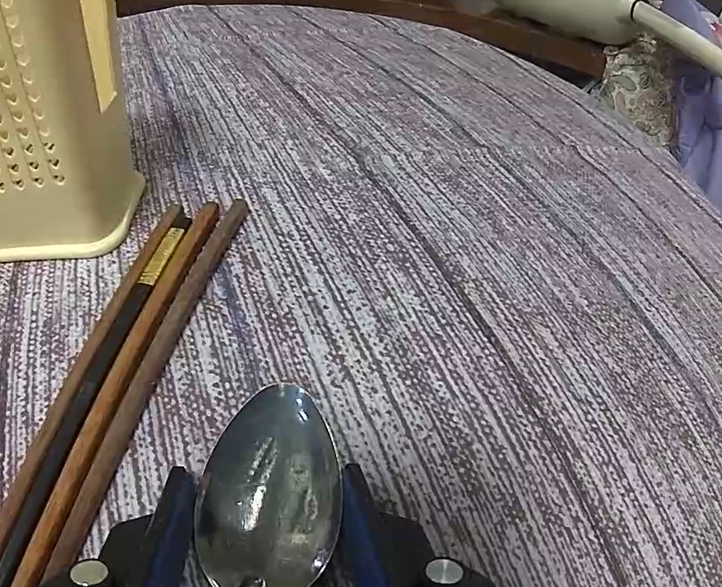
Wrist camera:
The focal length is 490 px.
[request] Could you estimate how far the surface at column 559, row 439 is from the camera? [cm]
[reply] 14.3
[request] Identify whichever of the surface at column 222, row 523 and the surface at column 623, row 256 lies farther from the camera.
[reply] surface at column 623, row 256
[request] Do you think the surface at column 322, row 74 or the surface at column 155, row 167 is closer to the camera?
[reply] surface at column 155, row 167
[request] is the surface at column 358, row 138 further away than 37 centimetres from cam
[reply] nope
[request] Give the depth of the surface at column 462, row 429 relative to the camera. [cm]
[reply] 14.2
